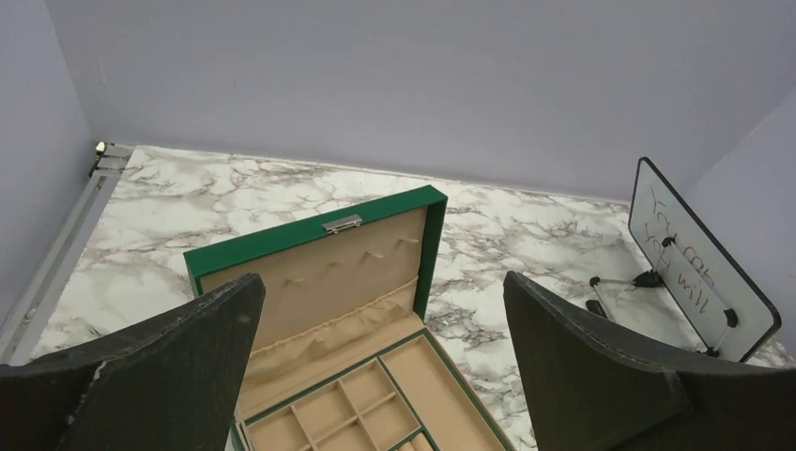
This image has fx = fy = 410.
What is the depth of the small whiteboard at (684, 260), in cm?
61.7
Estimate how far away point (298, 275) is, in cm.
35.6
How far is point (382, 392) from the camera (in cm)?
42.5
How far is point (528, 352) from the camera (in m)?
0.122
